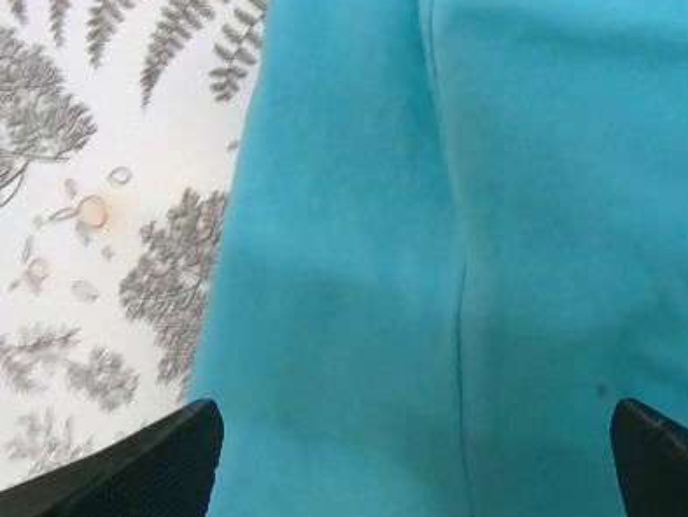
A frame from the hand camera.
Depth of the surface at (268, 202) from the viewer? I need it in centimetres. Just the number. 18
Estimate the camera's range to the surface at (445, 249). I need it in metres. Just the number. 0.17
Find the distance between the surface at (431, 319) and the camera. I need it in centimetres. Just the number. 17
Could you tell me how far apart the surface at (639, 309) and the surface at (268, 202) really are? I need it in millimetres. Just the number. 96
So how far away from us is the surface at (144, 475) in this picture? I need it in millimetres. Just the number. 110
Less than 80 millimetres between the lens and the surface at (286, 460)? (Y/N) N
